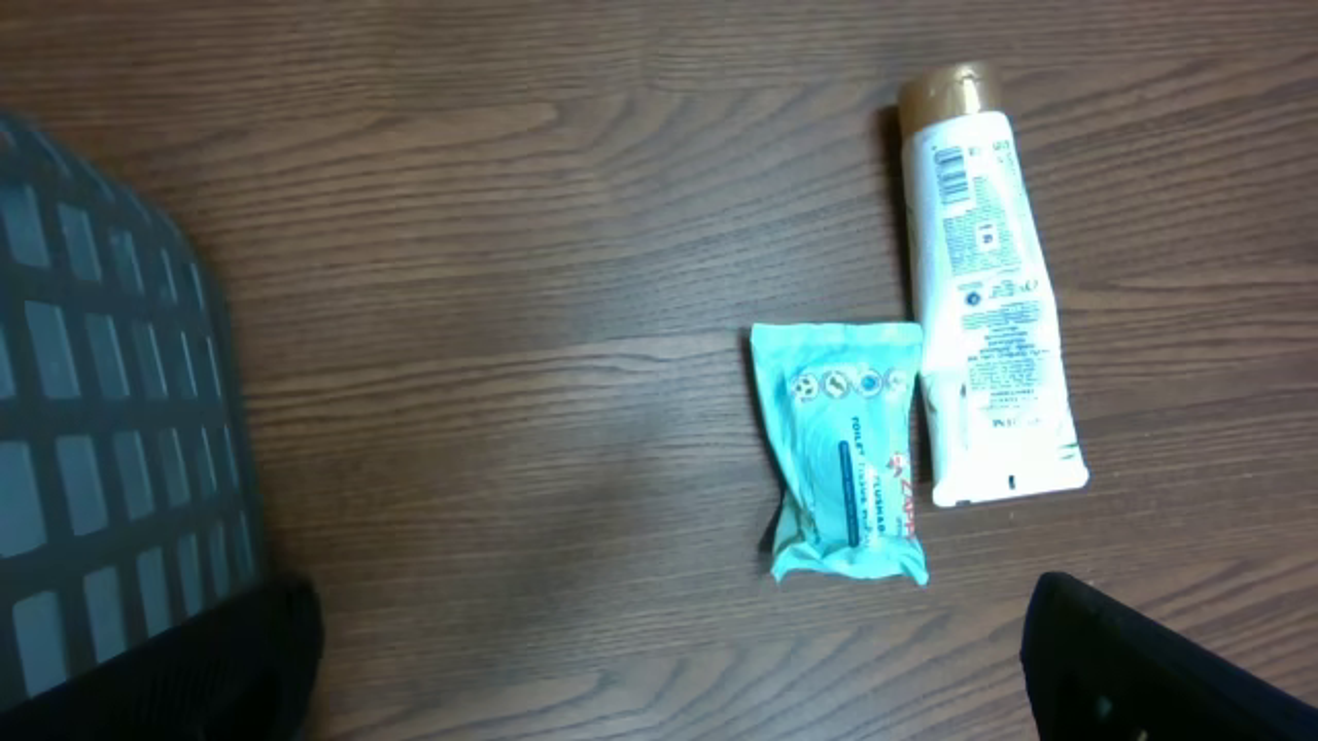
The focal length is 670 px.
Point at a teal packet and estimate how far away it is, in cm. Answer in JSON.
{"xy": [835, 369], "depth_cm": 32.4}
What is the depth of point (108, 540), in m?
0.187
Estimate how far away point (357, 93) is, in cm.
32.3
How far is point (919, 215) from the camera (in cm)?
33.2
